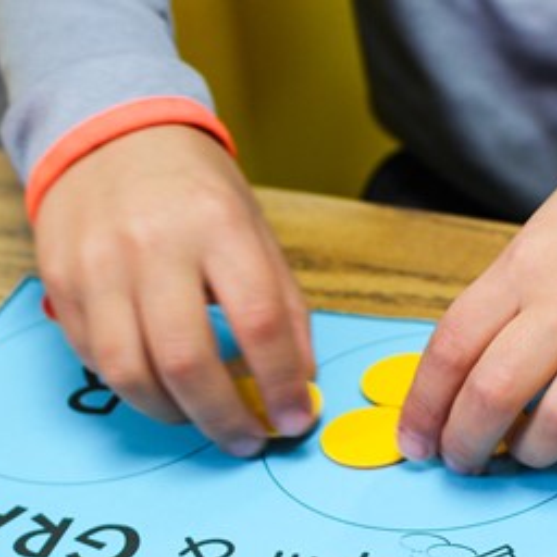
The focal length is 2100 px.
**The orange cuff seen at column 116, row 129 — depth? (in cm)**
~69.0 cm

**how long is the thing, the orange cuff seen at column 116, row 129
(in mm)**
~63 mm

